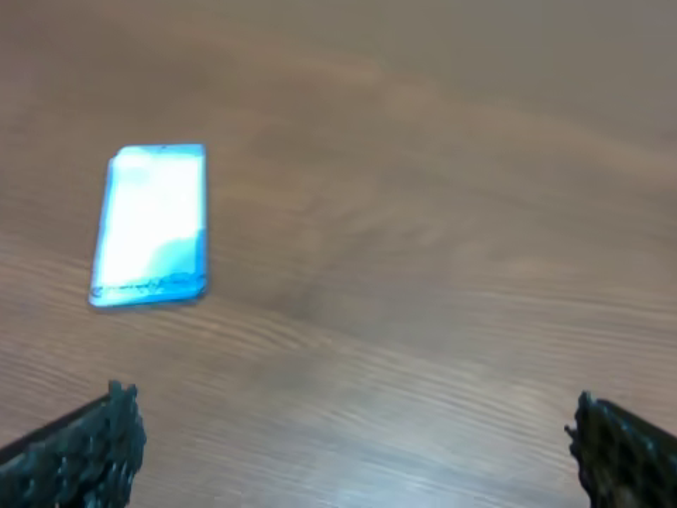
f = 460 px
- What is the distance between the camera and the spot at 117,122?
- 44 cm
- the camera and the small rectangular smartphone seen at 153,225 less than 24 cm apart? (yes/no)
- No
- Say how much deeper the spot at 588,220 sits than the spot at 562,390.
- 11 cm
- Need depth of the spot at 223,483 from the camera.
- 28 cm
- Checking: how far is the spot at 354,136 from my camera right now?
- 47 cm
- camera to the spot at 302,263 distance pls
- 37 cm
